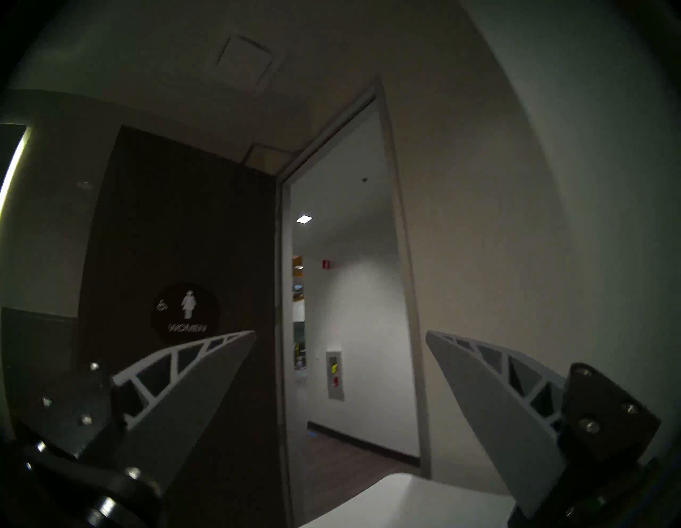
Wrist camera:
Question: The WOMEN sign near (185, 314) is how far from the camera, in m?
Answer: Roughly 1.097 m from the viewpoint.

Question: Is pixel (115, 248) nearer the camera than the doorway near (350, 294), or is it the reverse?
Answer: It's pixel (115, 248).

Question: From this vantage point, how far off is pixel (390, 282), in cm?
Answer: Around 270.6 cm.

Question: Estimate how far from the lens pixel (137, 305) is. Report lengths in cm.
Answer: Roughly 97.2 cm from the viewpoint.

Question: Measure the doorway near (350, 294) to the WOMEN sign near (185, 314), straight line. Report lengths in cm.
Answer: Around 225.4 cm.

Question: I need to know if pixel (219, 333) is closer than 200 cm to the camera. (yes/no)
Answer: yes

